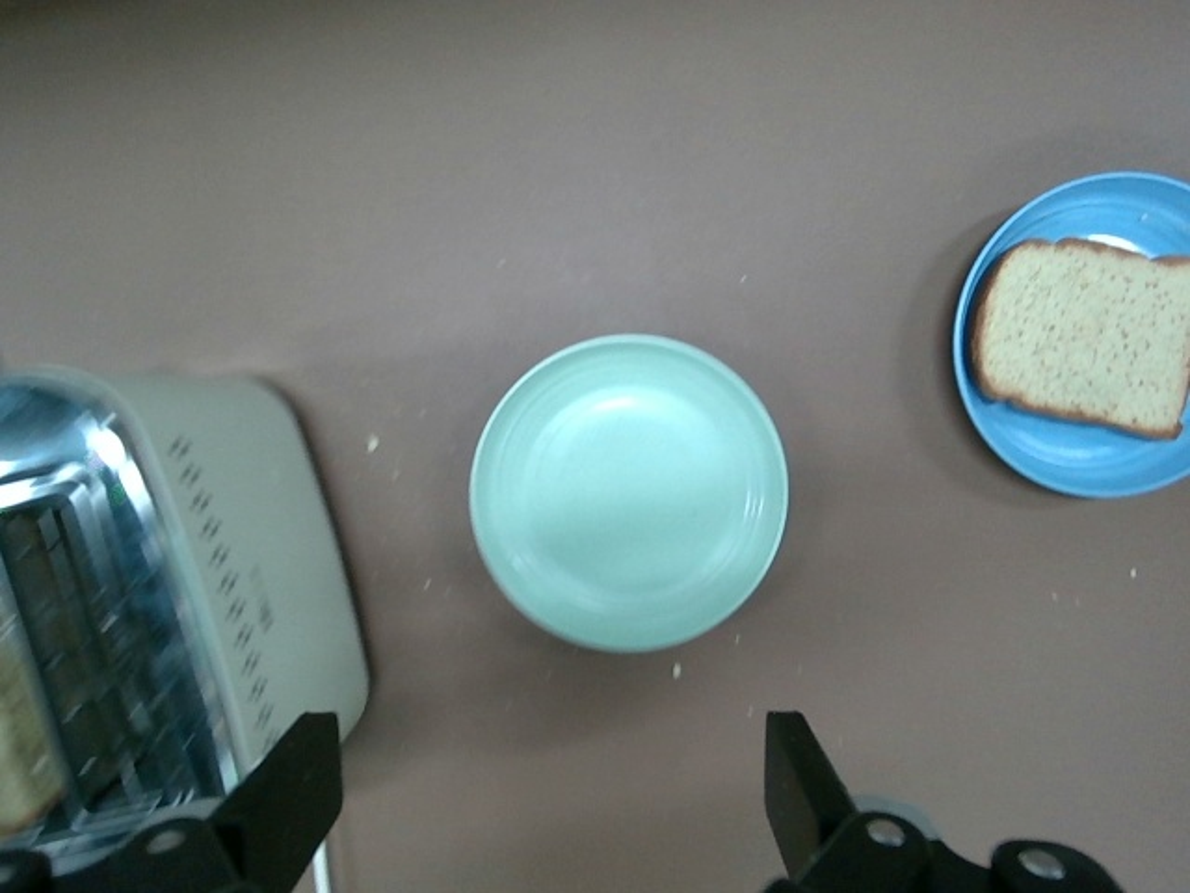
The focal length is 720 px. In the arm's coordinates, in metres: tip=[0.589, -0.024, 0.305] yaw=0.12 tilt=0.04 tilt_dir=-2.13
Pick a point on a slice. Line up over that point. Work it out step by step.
Slice: pixel (1081, 333)
Going straight down, the gripper lands at: (596, 494)
Offset right in the picture ~ 0.301 m
Offset up in the picture ~ 0.099 m
Picture right, in the arm's axes = (cos(yaw), sin(yaw)) = (cos(0.12), sin(0.12)) = (0.993, 0.120)
Picture up, in the arm's axes = (-sin(yaw), cos(yaw)) = (-0.120, 0.993)
Move = offset right * picture right + offset up * picture up = 0.301 * (0.993, 0.120) + 0.099 * (-0.120, 0.993) = (0.287, 0.134) m
Target = tip + move = (0.589, -0.024) + (0.287, 0.134) = (0.876, 0.110) m
Length of the move = sqrt(0.287**2 + 0.134**2) = 0.317 m
Lined up already (within 0.02 m)? 0.317 >= 0.02, so no
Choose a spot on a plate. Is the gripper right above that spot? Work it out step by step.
Plate: pixel (629, 475)
Going straight down, the gripper lands at: (596, 494)
Offset right in the picture ~ 0.022 m
Offset up in the picture ~ 0.012 m
Picture right, in the arm's axes = (cos(yaw), sin(yaw)) = (cos(0.12), sin(0.12)) = (0.993, 0.120)
Picture up, in the arm's axes = (-sin(yaw), cos(yaw)) = (-0.120, 0.993)
Move = offset right * picture right + offset up * picture up = 0.022 * (0.993, 0.120) + 0.012 * (-0.120, 0.993) = (0.020, 0.015) m
Target = tip + move = (0.589, -0.024) + (0.020, 0.015) = (0.609, -0.009) m
Length of the move = sqrt(0.020**2 + 0.015**2) = 0.025 m
Lined up (within 0.02 m)? 0.025 >= 0.02, so no
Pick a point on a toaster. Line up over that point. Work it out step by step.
Toaster: pixel (179, 618)
Going straight down, the gripper lands at: (596, 494)
Offset right in the picture ~ -0.171 m
Offset up in the picture ~ -0.020 m
Picture right, in the arm's axes = (cos(yaw), sin(yaw)) = (cos(0.12), sin(0.12)) = (0.993, 0.120)
Picture up, in the arm's axes = (-sin(yaw), cos(yaw)) = (-0.120, 0.993)
Move = offset right * picture right + offset up * picture up = -0.171 * (0.993, 0.120) + (-0.020) * (-0.120, 0.993) = (-0.167, -0.040) m
Target = tip + move = (0.589, -0.024) + (-0.167, -0.040) = (0.422, -0.064) m
Length of the move = sqrt((-0.167)**2 + (-0.040)**2) = 0.172 m
Lined up already (within 0.02 m)? 0.172 >= 0.02, so no
